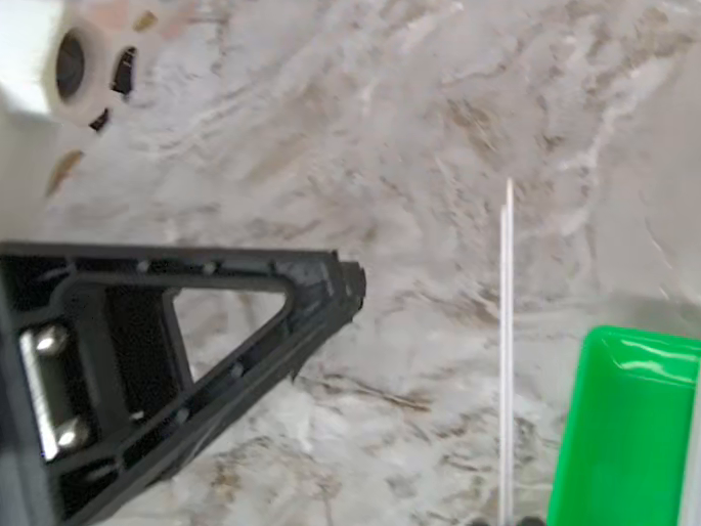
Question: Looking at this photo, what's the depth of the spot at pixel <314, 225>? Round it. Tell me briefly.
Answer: Roughly 0.52 metres.

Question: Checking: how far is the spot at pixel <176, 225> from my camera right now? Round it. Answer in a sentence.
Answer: I'd say 0.59 metres.

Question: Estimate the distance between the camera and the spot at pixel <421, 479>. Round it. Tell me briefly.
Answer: Looks like 0.40 metres.

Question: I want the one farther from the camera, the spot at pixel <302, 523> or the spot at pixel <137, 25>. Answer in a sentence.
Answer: It's the spot at pixel <137, 25>.

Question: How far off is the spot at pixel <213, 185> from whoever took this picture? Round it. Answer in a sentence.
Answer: Its depth is about 0.60 metres.

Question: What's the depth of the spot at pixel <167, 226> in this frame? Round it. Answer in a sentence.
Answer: That's 0.60 metres.

